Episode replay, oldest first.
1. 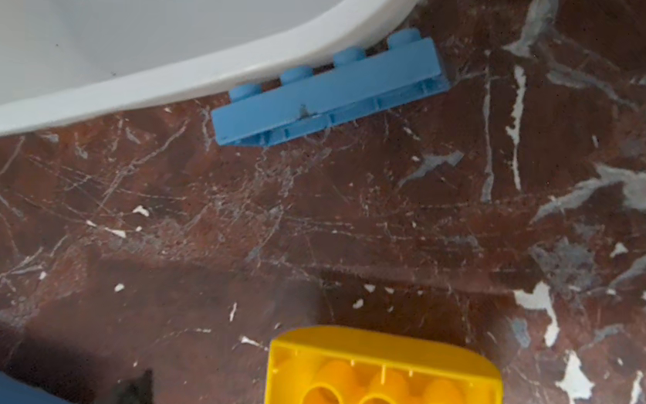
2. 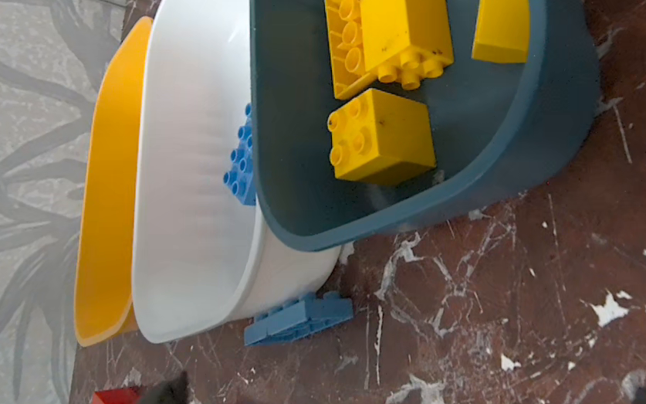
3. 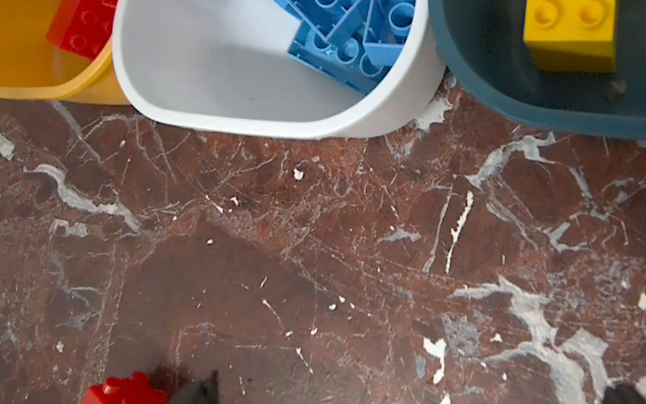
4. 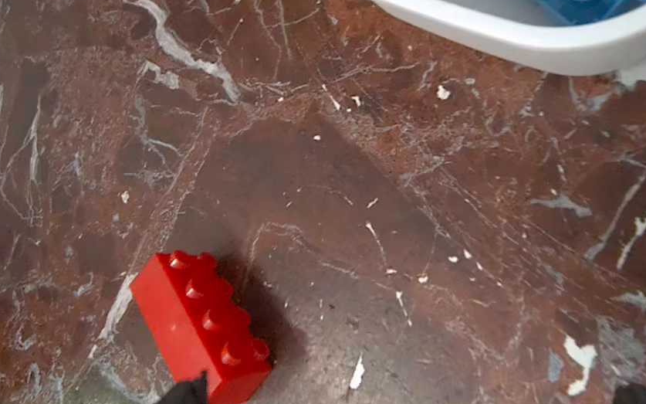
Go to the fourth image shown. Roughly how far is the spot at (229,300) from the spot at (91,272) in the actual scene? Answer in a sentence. The direct distance between the spot at (229,300) and the spot at (91,272) works out to 11 centimeters.
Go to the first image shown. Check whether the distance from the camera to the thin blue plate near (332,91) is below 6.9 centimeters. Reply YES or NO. NO.
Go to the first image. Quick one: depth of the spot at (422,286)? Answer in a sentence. From the lens, the spot at (422,286) is about 17 centimeters away.
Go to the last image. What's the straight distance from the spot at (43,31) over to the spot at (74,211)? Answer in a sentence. Measured point to point, the spot at (43,31) and the spot at (74,211) are 14 centimeters apart.
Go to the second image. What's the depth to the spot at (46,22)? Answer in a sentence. The distance from the camera to the spot at (46,22) is 81 centimeters.
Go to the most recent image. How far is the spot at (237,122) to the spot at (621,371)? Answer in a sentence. The spot at (621,371) lies at a distance from the spot at (237,122) of about 20 centimeters.
